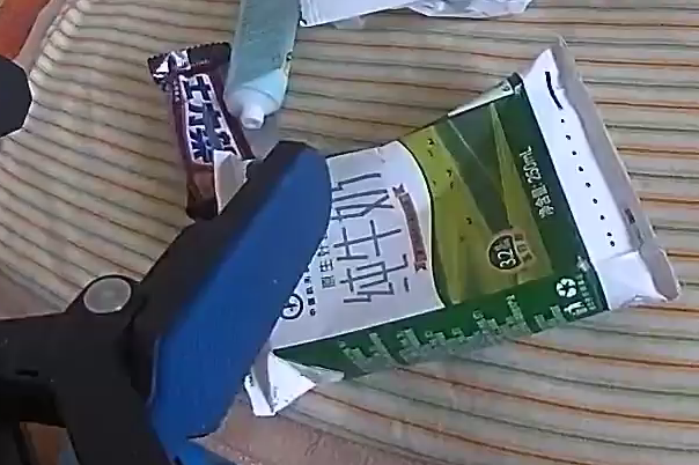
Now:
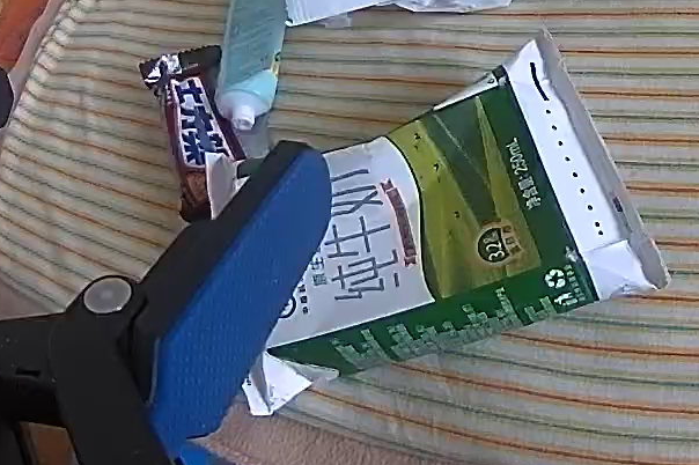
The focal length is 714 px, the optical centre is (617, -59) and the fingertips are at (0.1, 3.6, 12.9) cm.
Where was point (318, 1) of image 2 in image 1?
[334, 3]
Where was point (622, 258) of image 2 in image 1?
[633, 269]
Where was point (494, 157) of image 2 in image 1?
[508, 165]
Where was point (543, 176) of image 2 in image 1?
[556, 184]
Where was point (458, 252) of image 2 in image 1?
[470, 259]
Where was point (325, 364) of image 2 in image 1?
[331, 367]
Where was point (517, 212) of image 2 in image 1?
[530, 220]
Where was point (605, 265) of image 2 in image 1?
[616, 275]
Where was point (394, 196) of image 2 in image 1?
[405, 200]
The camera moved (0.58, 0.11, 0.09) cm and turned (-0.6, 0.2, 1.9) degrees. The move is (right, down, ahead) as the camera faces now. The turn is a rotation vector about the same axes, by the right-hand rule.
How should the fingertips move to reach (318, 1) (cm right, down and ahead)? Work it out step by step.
Match in image 1: (334, 3)
Lens distortion: too large to triangulate
Depth by eye ≈ 24.8 cm
Right of the camera ≈ -11.1 cm
Down from the camera ≈ 2.3 cm
From the fingertips = (right, down, depth) - fingertips = (-11.1, 2.3, 24.8) - (0.1, 3.6, 12.9) = (-11.2, -1.3, 11.9) cm
Is that point where the fingertips would close? no
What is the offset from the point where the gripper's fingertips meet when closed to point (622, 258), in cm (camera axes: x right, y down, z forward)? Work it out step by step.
Match in image 1: (633, 269)
Lens distortion: too large to triangulate
Depth by eye ≈ 19.8 cm
Right of the camera ≈ 0.1 cm
Down from the camera ≈ 9.5 cm
From the fingertips = (right, down, depth) - fingertips = (0.1, 9.5, 19.8) - (0.1, 3.6, 12.9) = (0.0, 5.9, 6.9) cm
Is that point where the fingertips would close? no
